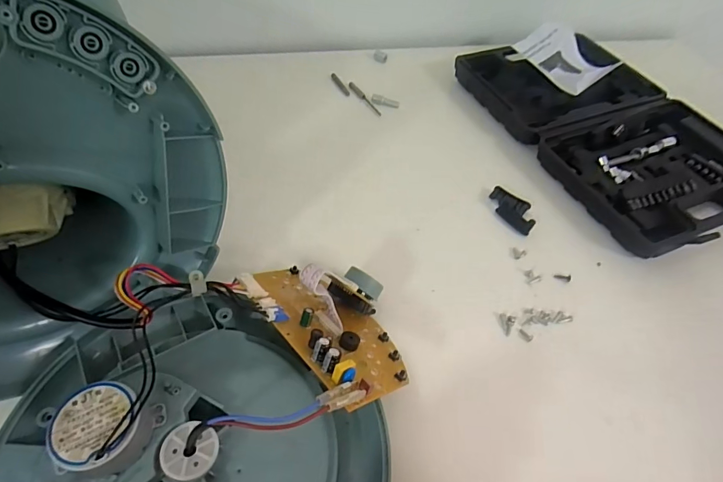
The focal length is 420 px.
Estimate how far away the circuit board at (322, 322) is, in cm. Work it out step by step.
Endpoints: (289, 268), (377, 400)
Real span ≈ 11.6 cm
Span in the image = √((377 − 289)² + (400 − 268)²) = 159 px
Distance from the camera = focal length × real span ÷ span in the image = 420 × 11.6 ÷ 159 = 30.6 cm
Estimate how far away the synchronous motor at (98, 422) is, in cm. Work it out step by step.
Endpoints: (47, 429), (153, 429)
Real span ≈ 6.2 cm
Span in the image = 153 − 47 = 106 px
Distance from the camera = focal length × real span ÷ span in the image = 420 × 6.2 ÷ 106 = 24.6 cm
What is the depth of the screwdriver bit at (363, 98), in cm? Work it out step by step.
Endpoints: (348, 83), (381, 114)
Real span ≈ 5.7 cm
Span in the image = √((381 − 348)² + (114 − 83)²) = 45 px
Distance from the camera = focal length × real span ÷ span in the image = 420 × 5.7 ÷ 45 = 53.2 cm
